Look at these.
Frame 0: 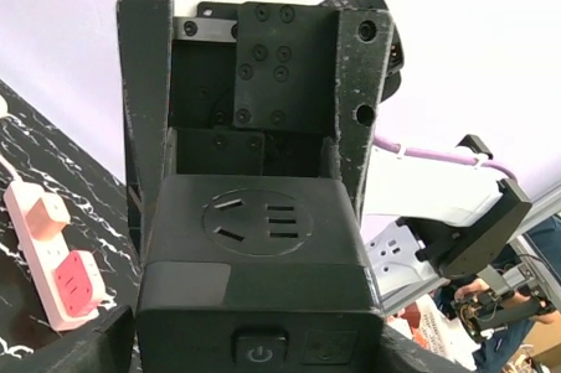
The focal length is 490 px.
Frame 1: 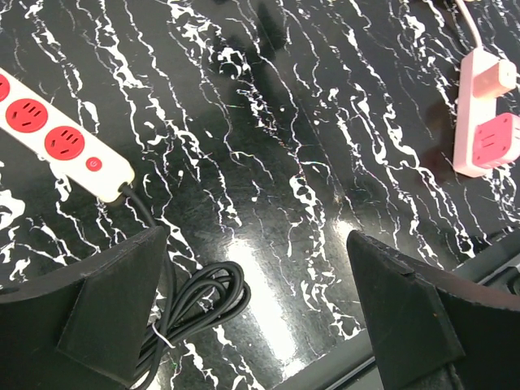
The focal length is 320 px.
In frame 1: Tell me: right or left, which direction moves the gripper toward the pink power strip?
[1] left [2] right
2
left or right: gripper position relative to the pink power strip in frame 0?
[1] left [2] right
2
